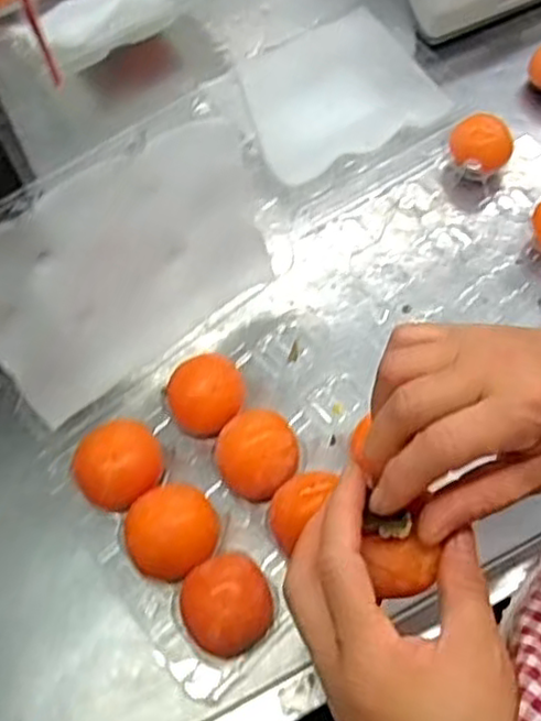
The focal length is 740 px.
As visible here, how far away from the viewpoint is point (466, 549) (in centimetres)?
33.0

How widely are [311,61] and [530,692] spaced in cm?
55.9

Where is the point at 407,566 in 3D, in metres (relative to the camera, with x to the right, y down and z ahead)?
(0.060, 0.086, 0.330)

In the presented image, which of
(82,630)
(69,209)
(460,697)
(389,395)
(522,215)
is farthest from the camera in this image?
(522,215)

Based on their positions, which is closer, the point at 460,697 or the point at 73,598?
the point at 460,697

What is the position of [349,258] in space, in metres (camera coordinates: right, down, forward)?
(0.064, -0.084, 0.589)

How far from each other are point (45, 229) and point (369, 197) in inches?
11.01

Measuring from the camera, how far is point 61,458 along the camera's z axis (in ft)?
1.695

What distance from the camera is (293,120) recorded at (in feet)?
2.105

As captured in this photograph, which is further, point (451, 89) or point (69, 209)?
point (451, 89)

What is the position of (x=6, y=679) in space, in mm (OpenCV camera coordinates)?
(-150, 180, 489)

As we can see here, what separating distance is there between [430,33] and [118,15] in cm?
29.1

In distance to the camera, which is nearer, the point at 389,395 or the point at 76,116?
the point at 389,395

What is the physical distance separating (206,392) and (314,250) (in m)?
0.156

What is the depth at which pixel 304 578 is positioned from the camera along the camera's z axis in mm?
334

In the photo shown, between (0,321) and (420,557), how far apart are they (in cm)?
27.2

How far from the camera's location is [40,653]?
1.619 feet

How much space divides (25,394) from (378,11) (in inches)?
18.80

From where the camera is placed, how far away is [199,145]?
17.68 inches

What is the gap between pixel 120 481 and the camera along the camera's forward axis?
1.599 ft

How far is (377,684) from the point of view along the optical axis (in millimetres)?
293

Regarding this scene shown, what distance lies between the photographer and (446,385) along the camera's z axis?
312mm

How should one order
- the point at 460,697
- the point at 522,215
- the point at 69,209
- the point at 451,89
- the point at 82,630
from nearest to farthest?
the point at 460,697 < the point at 69,209 < the point at 82,630 < the point at 522,215 < the point at 451,89
